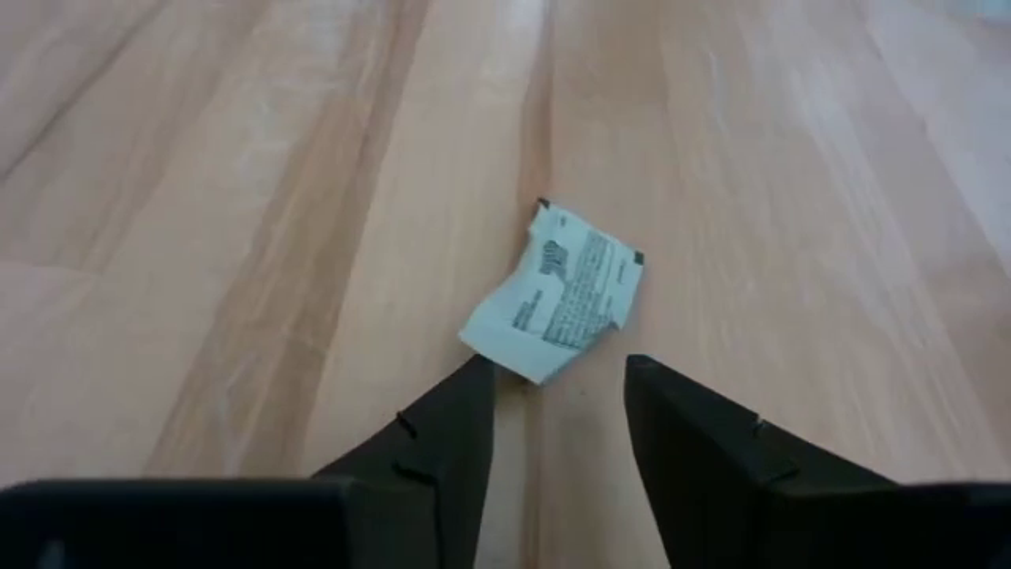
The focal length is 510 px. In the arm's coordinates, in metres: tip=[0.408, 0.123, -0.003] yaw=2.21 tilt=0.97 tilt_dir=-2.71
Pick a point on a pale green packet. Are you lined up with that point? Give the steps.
Pale green packet: at (563, 297)
Going straight down, the gripper lands at: (552, 378)
Offset right in the picture ≈ 0.003 m
Offset up in the picture ≈ 0.021 m
Picture right, in the arm's axes = (cos(yaw), sin(yaw)) = (cos(2.21), sin(2.21)) = (-0.597, 0.803)
Picture up, in the arm's axes = (-sin(yaw), cos(yaw)) = (-0.803, -0.597)
Move = offset right × picture right + offset up × picture up = 0.003 × (-0.597, 0.803) + 0.021 × (-0.803, -0.597) = (-0.019, -0.010) m
Target = tip + move = (0.408, 0.123) + (-0.019, -0.010) = (0.389, 0.113) m
Distance to move = √((-0.019)² + (-0.010)²) = 0.021 m
Lined up (within 0.02 m)? 0.021 ≥ 0.02, so no
